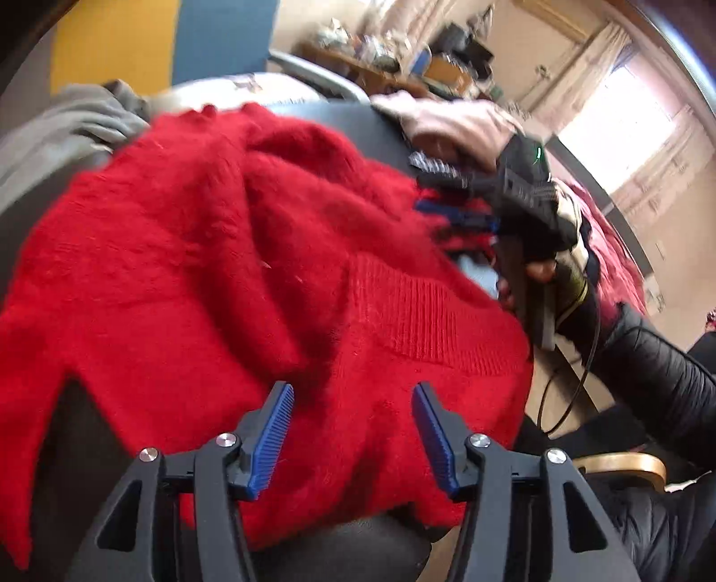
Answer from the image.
- camera depth of the surface at (551, 197) (meters): 0.179
- the surface at (196, 254) camera distance (meters): 0.163
- the surface at (202, 333) z distance from camera (meters): 0.150
- range to the surface at (184, 409) (meters): 0.124
- camera range to the surface at (300, 93) (meters): 0.605
- real distance the surface at (362, 166) to the surface at (329, 238) (meters): 0.117
